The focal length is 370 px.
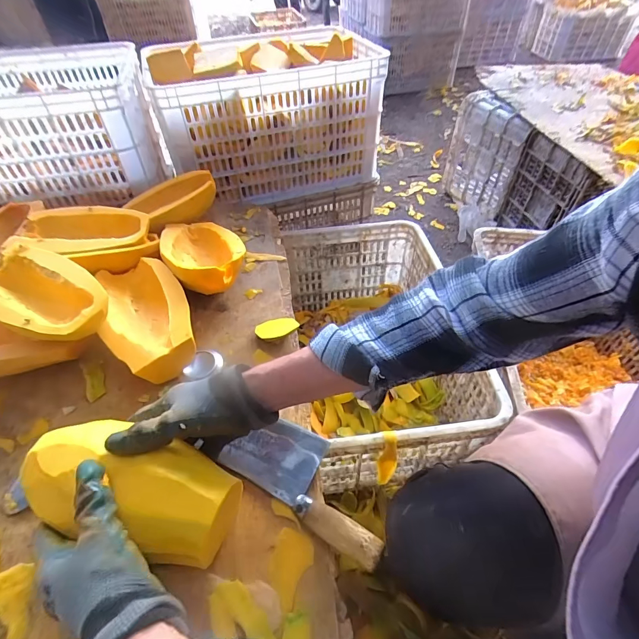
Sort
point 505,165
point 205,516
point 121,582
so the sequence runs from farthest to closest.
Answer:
point 505,165
point 205,516
point 121,582

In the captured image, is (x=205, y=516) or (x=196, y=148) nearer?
(x=205, y=516)

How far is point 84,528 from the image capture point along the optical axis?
0.280 m

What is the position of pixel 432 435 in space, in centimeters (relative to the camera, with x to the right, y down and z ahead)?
(15.7, 16.1, 51.4)

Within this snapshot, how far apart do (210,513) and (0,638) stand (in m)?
0.220

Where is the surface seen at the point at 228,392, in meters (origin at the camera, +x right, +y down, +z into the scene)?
(-0.087, 0.069, 0.352)

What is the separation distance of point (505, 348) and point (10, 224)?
0.815 m

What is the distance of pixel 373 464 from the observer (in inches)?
23.34

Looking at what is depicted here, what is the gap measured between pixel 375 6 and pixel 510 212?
1.782m

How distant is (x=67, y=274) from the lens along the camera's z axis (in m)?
0.517

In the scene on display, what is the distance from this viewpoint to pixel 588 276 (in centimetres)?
23.6

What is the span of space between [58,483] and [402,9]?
9.184 feet

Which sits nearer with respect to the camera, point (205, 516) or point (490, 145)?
point (205, 516)

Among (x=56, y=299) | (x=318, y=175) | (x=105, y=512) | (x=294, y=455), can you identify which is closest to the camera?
(x=105, y=512)

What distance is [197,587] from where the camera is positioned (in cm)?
34.8

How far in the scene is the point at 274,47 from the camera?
97.8 centimetres

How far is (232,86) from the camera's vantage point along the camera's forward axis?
763mm

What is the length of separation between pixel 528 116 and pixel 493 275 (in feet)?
3.591

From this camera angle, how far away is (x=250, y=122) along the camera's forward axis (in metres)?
0.818

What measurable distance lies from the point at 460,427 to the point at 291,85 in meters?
0.750

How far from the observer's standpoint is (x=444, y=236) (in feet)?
4.216

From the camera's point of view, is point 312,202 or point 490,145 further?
point 490,145

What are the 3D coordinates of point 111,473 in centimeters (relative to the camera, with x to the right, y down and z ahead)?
(-17.7, 13.1, 31.7)
